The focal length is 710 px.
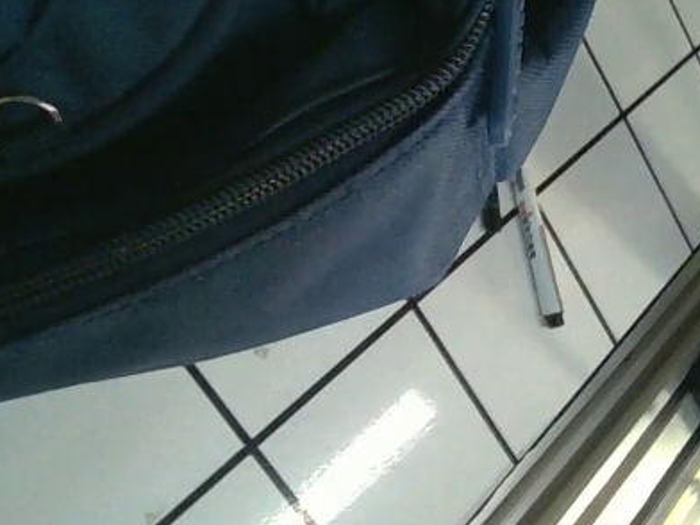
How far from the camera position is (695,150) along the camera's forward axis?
45.8cm

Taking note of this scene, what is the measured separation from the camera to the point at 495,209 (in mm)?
360

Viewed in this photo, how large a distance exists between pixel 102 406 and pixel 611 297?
0.28 m

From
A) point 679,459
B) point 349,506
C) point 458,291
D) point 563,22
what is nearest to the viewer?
point 563,22

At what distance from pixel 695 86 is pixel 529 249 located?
0.20 meters

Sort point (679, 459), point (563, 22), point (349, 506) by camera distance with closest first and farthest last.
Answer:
point (563, 22)
point (349, 506)
point (679, 459)

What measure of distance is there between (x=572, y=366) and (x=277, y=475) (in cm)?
17.7

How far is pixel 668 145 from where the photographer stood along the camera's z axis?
0.45m

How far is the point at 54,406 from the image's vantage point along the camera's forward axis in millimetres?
245

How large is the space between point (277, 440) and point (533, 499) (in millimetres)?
143

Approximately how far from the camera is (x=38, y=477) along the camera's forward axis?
0.24 meters

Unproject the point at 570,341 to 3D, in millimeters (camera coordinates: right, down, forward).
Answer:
(119, 43, 373)

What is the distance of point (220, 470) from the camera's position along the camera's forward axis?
0.27 m

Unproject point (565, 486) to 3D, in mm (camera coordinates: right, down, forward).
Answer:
(112, 117, 353)

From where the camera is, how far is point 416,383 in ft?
1.05

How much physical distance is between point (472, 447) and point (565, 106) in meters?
0.20

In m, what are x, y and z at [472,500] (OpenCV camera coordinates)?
(0.058, 0.113, 0.324)

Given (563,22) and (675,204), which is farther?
(675,204)

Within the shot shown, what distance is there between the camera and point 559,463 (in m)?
0.35

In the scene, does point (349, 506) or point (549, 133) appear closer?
point (349, 506)

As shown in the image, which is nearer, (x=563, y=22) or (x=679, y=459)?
(x=563, y=22)

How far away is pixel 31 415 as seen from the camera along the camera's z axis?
9.49 inches

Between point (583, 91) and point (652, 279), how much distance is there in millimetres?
118
